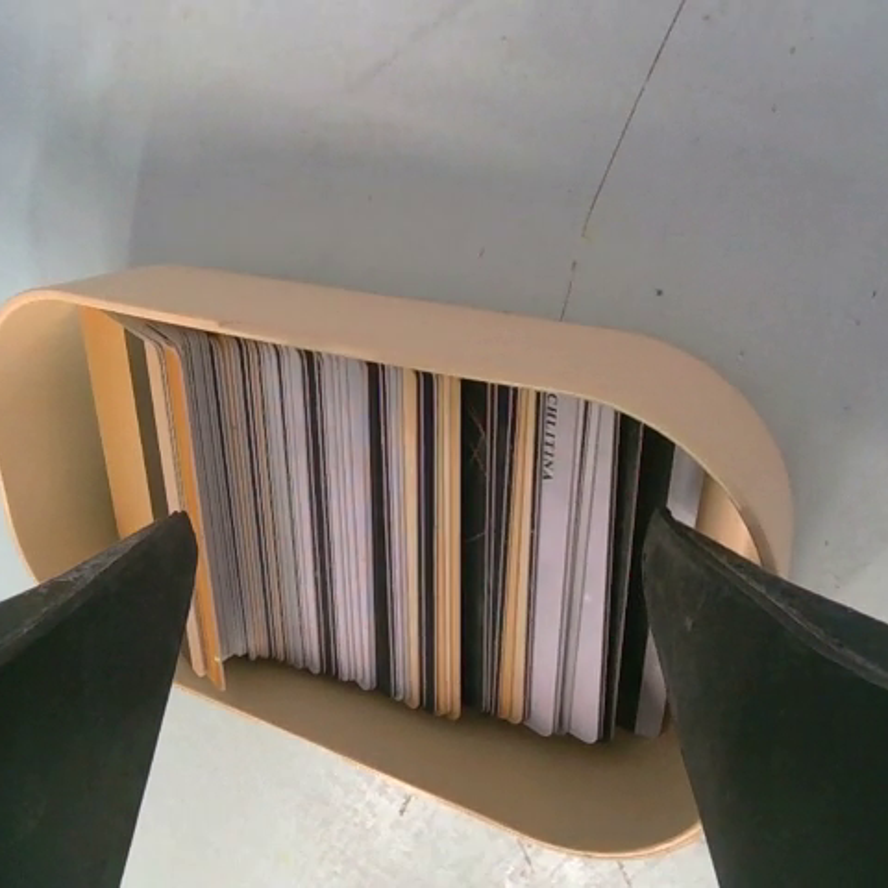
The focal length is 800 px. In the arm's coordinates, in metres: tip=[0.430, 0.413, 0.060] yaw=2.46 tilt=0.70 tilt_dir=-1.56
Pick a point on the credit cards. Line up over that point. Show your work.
Credit cards: at (374, 500)
Spot straight below the gripper: (449, 505)
Gap right in the image: about -0.017 m
Gap up in the image: about -0.002 m
Image right, in the arm's axes = (cos(yaw), sin(yaw)) = (cos(2.46), sin(2.46)) = (-0.777, 0.630)
Image up, in the arm's axes = (-sin(yaw), cos(yaw)) = (-0.630, -0.777)
Move = gap right * image right + gap up * image up = -0.017 * (-0.777, 0.630) + (-0.002) * (-0.630, -0.777) = (0.014, -0.009) m
Target = tip + move = (0.430, 0.413) + (0.014, -0.009) = (0.444, 0.404) m
Length of the move = sqrt(0.014^2 + (-0.009)^2) = 0.017 m
Lined up already (within 0.02 m)? 0.017 < 0.02, so yes
